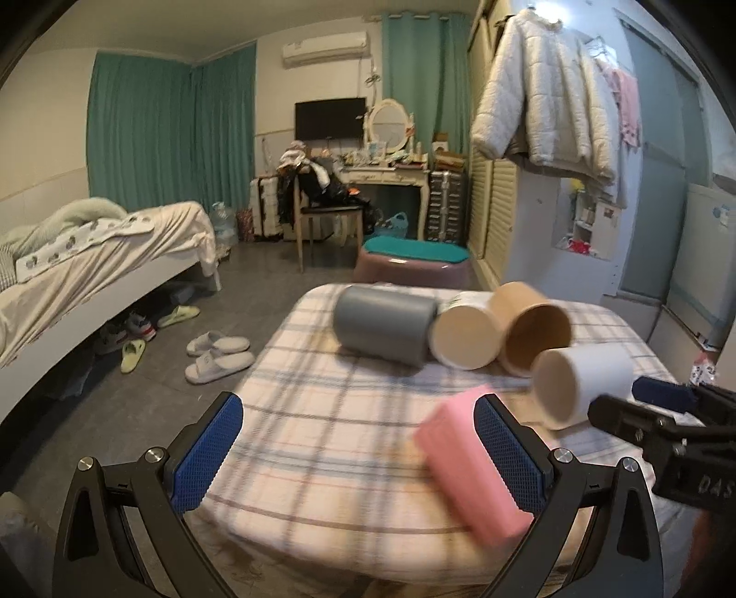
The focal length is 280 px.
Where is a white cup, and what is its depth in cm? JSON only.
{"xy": [568, 376], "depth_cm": 17.9}
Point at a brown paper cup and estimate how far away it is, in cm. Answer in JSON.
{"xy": [532, 324], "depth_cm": 29.8}
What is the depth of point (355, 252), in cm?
233.1
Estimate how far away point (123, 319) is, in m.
1.167
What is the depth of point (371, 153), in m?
2.318
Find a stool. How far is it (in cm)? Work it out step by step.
Location: (407, 262)
Edges: (358, 258), (470, 266)
Size in pixels = √((470 - 358)² + (266 - 258)²) = 112 px
True size ≈ 32.6 cm
Depth = focal length · true size / size in pixels = 280 · 32.6 / 112 = 81.5 cm
